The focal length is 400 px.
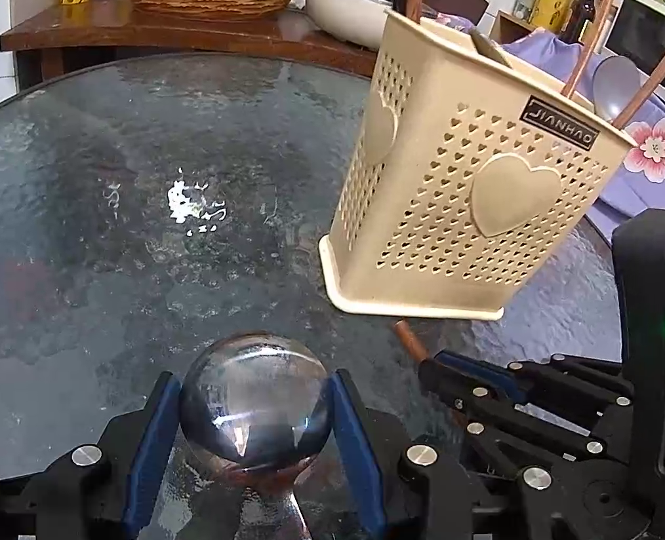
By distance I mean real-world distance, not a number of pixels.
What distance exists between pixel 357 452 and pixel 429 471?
20 millimetres

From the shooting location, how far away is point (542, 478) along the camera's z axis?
0.072 metres

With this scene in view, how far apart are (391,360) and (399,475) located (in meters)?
0.146

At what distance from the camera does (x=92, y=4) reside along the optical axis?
2.135ft

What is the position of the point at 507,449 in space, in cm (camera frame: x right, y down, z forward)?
(6.5, 6.2, 12.4)

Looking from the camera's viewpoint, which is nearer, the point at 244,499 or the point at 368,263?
the point at 244,499

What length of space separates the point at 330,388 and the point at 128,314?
0.416ft

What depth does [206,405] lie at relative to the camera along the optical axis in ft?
0.361

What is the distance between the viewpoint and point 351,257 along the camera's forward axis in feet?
0.709

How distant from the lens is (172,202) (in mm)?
258

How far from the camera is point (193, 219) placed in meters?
0.253

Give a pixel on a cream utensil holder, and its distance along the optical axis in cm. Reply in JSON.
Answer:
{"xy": [467, 189], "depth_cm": 17.8}

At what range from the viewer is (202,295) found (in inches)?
8.37

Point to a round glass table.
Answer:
(8,242)

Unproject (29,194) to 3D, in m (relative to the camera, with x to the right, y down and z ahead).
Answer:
(-0.212, -0.056, 0.223)

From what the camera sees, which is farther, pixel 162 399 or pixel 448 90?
pixel 448 90

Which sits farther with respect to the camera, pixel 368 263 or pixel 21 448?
pixel 368 263

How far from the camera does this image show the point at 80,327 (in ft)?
0.569

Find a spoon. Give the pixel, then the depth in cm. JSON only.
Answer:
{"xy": [254, 402], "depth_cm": 11.1}

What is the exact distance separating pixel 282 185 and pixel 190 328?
5.89 inches
